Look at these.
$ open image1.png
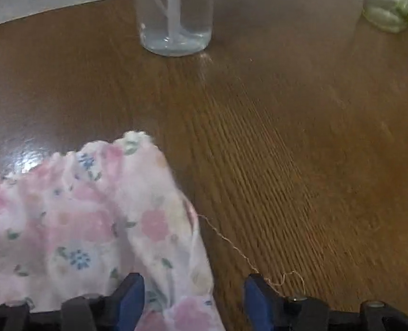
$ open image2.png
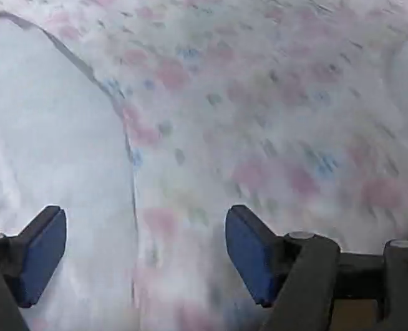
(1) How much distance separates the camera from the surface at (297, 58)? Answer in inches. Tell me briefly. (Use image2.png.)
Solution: The camera is 10.6 inches from the surface at (297, 58).
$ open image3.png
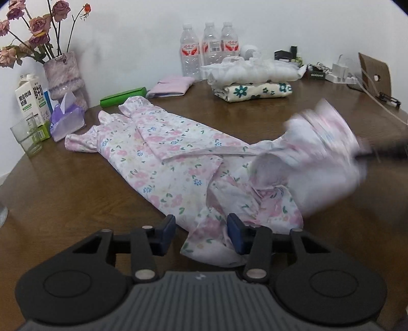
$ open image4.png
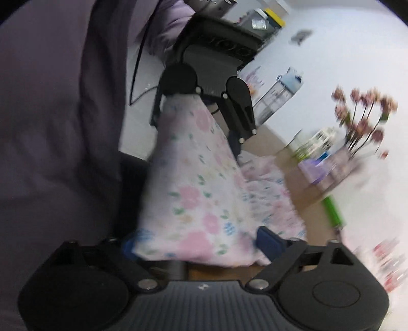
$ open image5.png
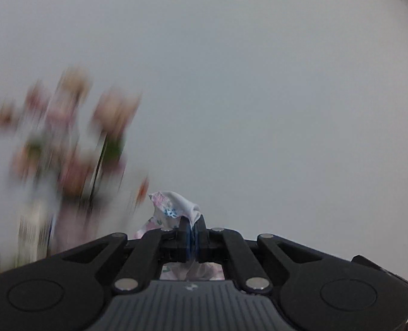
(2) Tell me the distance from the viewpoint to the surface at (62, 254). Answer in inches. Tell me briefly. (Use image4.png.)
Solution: The depth is 2.6 inches.
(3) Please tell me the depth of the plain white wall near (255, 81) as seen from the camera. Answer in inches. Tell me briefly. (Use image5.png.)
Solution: 22.0 inches, roughly.
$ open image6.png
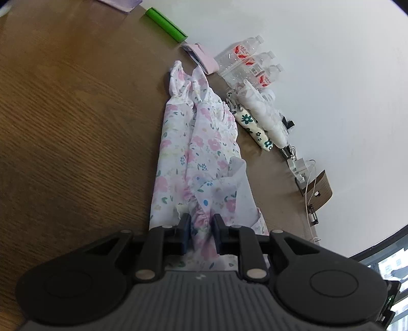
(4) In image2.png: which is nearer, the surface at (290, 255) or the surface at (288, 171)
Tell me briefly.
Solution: The surface at (290, 255), it seems.
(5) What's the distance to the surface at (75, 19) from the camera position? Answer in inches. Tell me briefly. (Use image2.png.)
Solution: Estimated at 12.0 inches.
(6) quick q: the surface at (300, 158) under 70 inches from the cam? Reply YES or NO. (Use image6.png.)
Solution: YES
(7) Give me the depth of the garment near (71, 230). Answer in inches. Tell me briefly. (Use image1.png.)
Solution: Roughly 6.2 inches from the viewpoint.
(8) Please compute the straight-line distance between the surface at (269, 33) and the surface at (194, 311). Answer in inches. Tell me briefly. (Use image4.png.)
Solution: About 125.2 inches.
